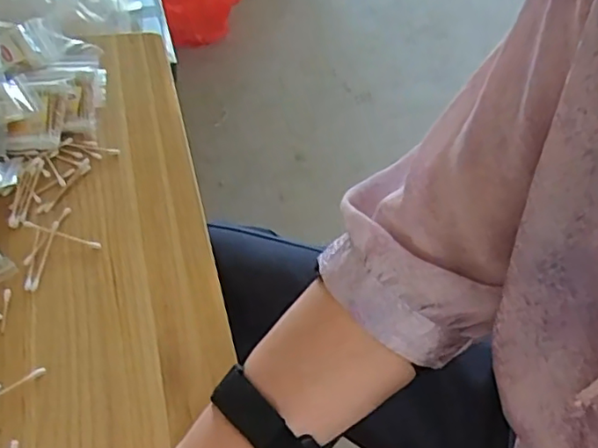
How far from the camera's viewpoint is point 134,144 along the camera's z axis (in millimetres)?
627

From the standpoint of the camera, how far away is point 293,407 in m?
0.328

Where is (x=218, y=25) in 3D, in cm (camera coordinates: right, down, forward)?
(-19.7, -48.2, 149.5)

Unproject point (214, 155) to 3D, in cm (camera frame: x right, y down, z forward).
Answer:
(-18.1, -14.6, 129.3)

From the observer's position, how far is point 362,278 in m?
0.325

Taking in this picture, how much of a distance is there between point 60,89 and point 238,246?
0.244 metres

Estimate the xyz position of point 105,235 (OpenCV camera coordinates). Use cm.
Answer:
(-17.6, 1.1, 54.5)

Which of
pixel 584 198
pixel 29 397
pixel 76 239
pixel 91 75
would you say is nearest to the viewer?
pixel 584 198

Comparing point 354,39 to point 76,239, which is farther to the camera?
point 354,39

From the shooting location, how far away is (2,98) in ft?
1.902

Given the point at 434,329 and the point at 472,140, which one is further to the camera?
the point at 434,329

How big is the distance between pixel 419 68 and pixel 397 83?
104 millimetres

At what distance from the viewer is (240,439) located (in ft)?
1.059

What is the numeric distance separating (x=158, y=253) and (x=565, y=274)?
1.223ft

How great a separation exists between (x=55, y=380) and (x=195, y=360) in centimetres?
10.5

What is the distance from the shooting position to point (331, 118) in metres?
1.398

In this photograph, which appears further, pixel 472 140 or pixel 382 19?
pixel 382 19

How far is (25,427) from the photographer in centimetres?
42.0

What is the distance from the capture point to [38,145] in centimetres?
58.7

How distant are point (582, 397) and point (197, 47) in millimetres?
1372

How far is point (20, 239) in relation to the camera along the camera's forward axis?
20.67 inches

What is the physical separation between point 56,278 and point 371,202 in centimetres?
29.5

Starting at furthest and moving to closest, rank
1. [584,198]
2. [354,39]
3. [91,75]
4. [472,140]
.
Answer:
1. [354,39]
2. [91,75]
3. [472,140]
4. [584,198]
